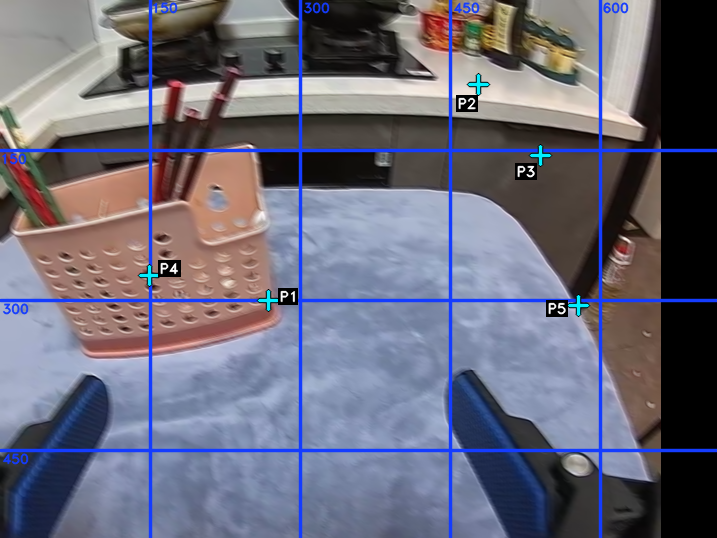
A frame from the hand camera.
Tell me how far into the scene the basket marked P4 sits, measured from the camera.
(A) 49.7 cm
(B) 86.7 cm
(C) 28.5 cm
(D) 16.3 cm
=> C
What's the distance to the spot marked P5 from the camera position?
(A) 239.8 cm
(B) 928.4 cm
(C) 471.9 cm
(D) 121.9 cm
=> D
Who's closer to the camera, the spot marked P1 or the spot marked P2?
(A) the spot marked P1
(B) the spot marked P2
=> A
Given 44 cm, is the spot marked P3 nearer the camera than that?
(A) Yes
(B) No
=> B
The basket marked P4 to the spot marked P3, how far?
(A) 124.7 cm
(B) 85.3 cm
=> B
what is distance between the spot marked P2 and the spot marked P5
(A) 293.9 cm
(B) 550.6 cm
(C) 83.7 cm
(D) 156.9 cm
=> C
